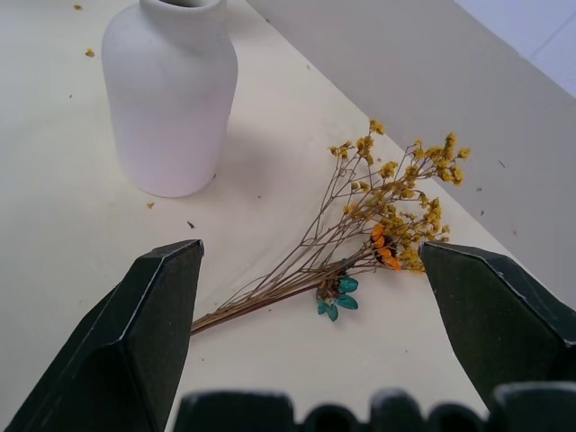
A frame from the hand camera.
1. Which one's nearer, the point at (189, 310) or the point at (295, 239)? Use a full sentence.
Checking the point at (189, 310) against the point at (295, 239), the one with less depth is the point at (189, 310).
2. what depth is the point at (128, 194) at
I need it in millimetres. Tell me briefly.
The camera depth at the point at (128, 194) is 265 mm.
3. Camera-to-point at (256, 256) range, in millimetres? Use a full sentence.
Looking through the camera, the point at (256, 256) is about 271 mm away.
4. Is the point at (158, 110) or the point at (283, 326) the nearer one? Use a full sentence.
Of the point at (158, 110) and the point at (283, 326), the one in front from the camera's view is the point at (158, 110).
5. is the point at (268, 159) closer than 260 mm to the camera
No
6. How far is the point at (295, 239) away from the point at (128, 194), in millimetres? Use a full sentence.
The 3D distance between the point at (295, 239) and the point at (128, 194) comes to 133 mm.
